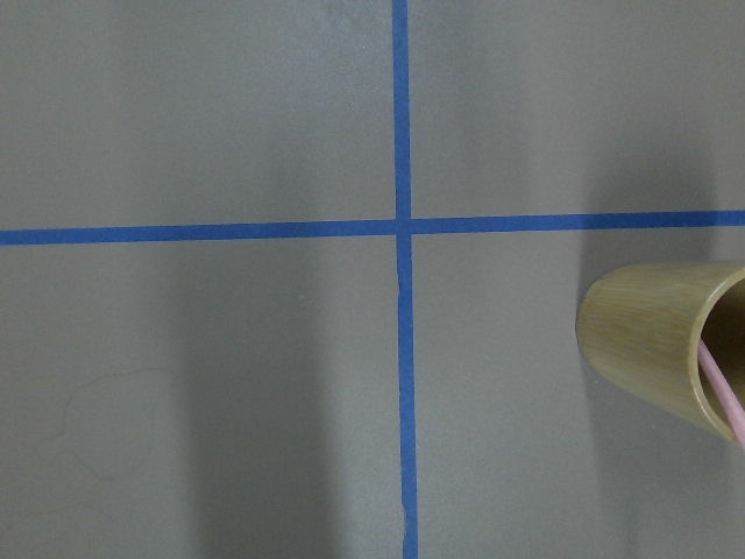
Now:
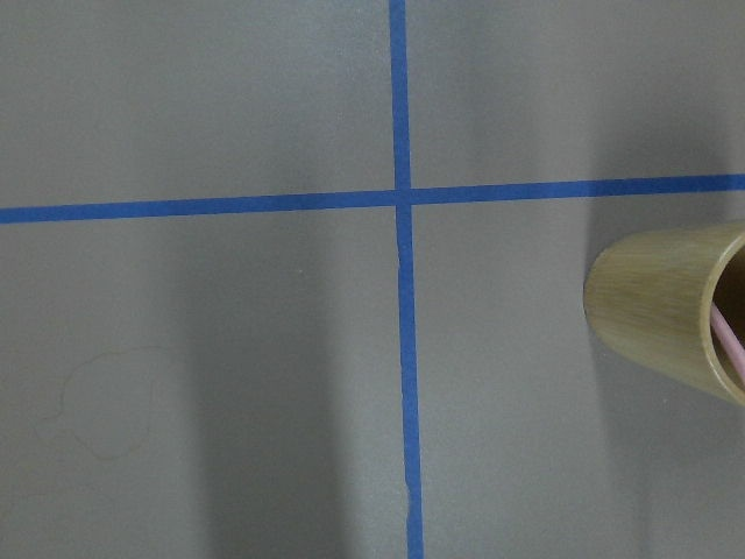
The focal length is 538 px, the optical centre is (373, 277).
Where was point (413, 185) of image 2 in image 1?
[414, 215]
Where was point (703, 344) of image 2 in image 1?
[691, 381]
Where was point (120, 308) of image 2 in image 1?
[123, 330]
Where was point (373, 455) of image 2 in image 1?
[370, 478]
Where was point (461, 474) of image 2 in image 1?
[456, 497]
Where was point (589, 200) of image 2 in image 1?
[582, 233]
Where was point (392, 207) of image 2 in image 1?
[393, 236]
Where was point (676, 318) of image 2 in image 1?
[666, 355]
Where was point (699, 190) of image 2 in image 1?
[686, 225]
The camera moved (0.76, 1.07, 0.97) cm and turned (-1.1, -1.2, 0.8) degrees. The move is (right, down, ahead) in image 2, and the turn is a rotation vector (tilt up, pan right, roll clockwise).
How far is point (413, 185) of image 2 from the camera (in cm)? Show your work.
Match in image 1: (414, 215)
Lens distortion: small
With the camera's turn undone = (414, 215) rotated by (1.1, 1.2, -0.8) degrees = (425, 204)
Parallax in y = 204 - 185 = 19 px
Pixels from centre = 204 - 277 = -73 px
Depth = (focal length * move down - pixels from centre * move ahead) / parallax = (538 * 1.07 - (-73) * 0.97) / 19 = (575.66 - (-70.81)) / 19 = 646.47 / 19 = 34.0 cm
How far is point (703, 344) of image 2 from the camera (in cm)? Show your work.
Match in image 1: (691, 381)
Lens distortion: small
With the camera's turn undone = (691, 381) rotated by (1.1, 1.2, -0.8) degrees = (707, 367)
Parallax in y = 367 - 344 = 23 px
Pixels from centre = 367 - 277 = 90 px
Depth = (focal length * move down - pixels from centre * move ahead) / parallax = (538 * 1.07 - 90 * 0.97) / 23 = (575.66 - 87.3) / 23 = 488.36 / 23 = 21.2 cm
